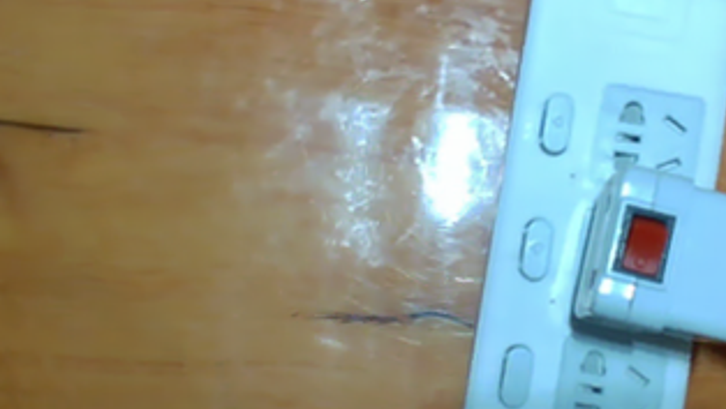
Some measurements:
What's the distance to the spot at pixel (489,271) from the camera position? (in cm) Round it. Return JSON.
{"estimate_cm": 34}
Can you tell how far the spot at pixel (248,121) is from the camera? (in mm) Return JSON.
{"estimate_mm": 384}
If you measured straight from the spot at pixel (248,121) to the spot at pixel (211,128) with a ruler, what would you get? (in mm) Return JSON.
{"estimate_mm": 14}
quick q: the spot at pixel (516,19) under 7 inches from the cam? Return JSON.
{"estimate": false}
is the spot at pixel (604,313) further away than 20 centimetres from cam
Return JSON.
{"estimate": true}
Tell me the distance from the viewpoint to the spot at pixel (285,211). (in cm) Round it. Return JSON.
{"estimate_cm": 38}
